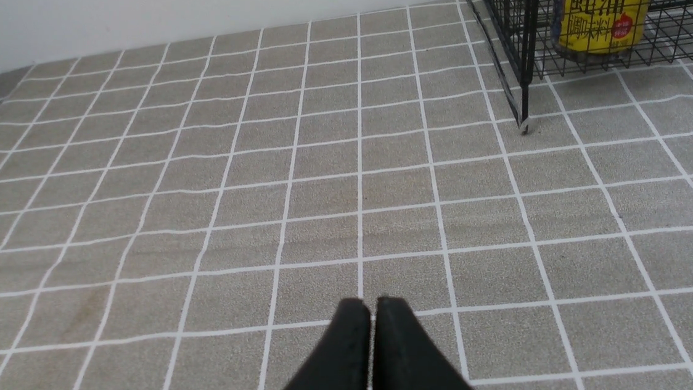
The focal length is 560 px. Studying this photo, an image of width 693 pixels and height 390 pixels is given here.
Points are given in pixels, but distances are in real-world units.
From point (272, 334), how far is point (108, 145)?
9.88 inches

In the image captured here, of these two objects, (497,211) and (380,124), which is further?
(380,124)

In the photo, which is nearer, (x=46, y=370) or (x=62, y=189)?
(x=46, y=370)

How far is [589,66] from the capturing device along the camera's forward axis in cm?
42.6

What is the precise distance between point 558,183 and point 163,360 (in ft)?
0.83

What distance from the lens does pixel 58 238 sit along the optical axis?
384 mm

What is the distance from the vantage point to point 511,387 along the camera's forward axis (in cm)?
25.5

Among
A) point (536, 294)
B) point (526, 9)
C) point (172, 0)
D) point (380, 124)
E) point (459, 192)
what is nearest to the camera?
point (536, 294)

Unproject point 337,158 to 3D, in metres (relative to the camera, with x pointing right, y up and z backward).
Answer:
(-0.006, 0.026, -0.403)

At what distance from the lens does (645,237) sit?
1.003 feet

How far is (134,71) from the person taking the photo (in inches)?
21.68

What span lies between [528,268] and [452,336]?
2.37 inches

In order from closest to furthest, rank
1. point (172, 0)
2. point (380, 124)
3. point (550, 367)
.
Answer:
point (550, 367), point (380, 124), point (172, 0)

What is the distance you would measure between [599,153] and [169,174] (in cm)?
30.2

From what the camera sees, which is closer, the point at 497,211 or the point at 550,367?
the point at 550,367

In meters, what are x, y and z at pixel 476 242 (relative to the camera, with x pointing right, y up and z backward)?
(0.076, -0.028, -0.324)

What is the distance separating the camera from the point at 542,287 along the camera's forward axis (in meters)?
0.29

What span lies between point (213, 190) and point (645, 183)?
11.13 inches

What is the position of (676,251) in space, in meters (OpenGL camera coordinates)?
(0.177, -0.030, -0.296)

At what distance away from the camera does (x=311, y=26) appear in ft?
1.85

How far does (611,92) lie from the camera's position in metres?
0.41

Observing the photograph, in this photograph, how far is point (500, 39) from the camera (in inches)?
17.37

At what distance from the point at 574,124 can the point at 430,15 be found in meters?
0.21
